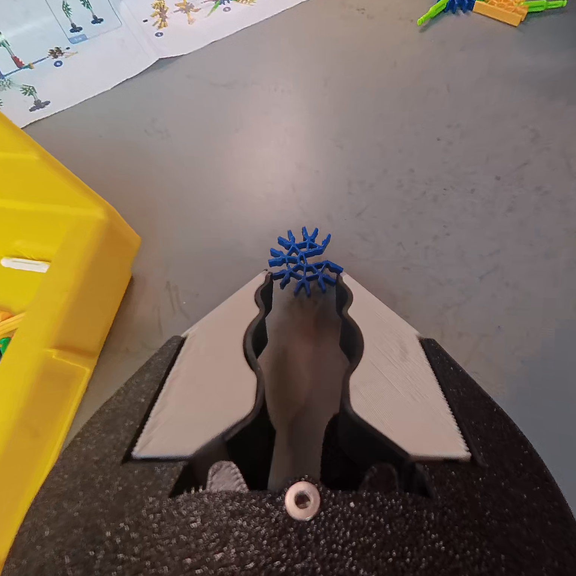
Looking at the spot at (154, 439) and the spot at (193, 275), what sits nearer the lens is the spot at (154, 439).
From the camera's viewpoint, the farther of the spot at (78, 323) and the spot at (169, 222) is the spot at (169, 222).
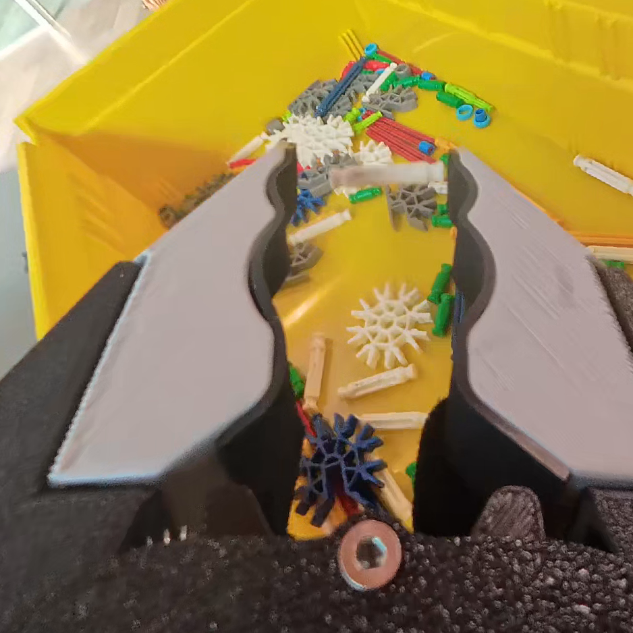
Looking at the spot at (277, 397) and the spot at (382, 279), what sits nearer the lens is the spot at (277, 397).
From the camera's viewpoint, the farther of the spot at (173, 53) and the spot at (12, 403) is the spot at (173, 53).
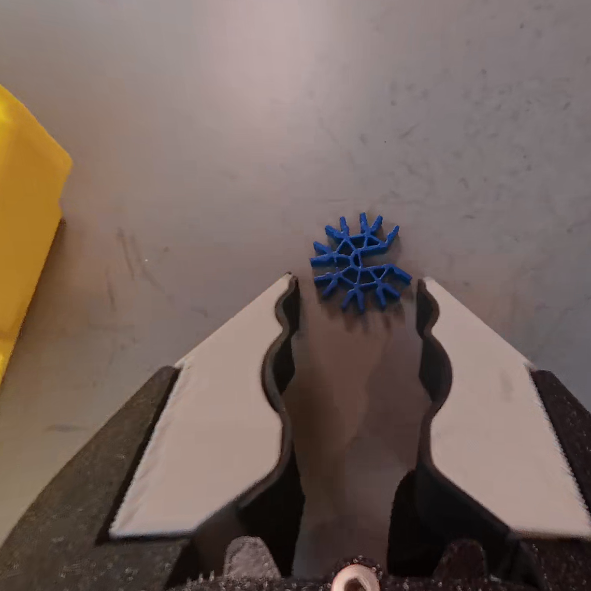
Looking at the spot at (519, 115) and the spot at (226, 62), what sits nearer the lens is the spot at (519, 115).
From the camera's viewpoint, the farther of the spot at (340, 311) and the spot at (424, 300) is the spot at (340, 311).
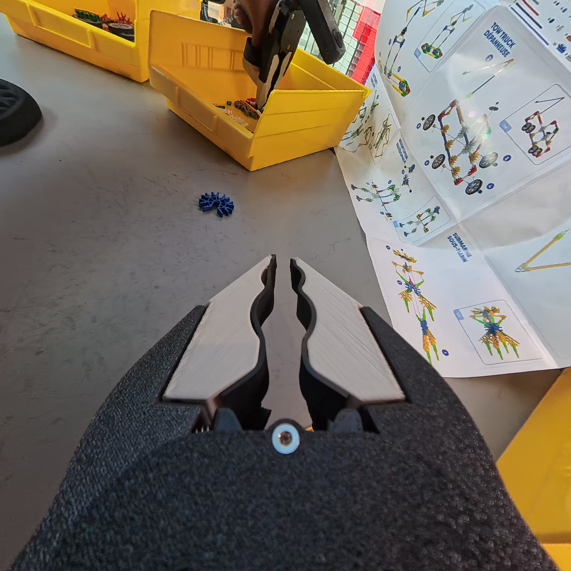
Looking at the spot at (258, 192) and the spot at (70, 250), what sits nearer the lens is the spot at (70, 250).
From the camera's viewpoint, the farther of the spot at (8, 142) and the spot at (227, 537) is the spot at (8, 142).
